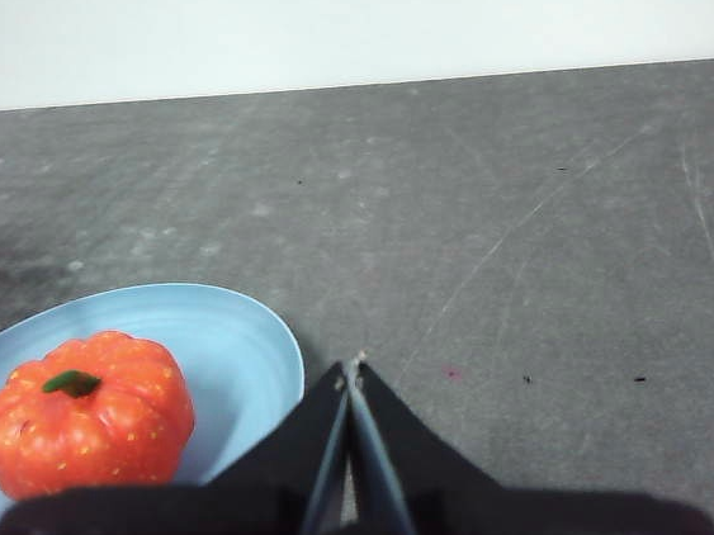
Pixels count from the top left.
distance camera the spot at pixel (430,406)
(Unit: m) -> 0.282 m
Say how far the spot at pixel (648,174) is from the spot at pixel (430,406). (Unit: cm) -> 29.5 cm
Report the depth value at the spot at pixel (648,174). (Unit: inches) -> 17.9 in
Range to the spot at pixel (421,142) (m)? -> 0.561 m
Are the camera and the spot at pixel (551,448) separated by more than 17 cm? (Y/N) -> Y
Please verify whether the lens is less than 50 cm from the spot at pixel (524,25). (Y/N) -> N
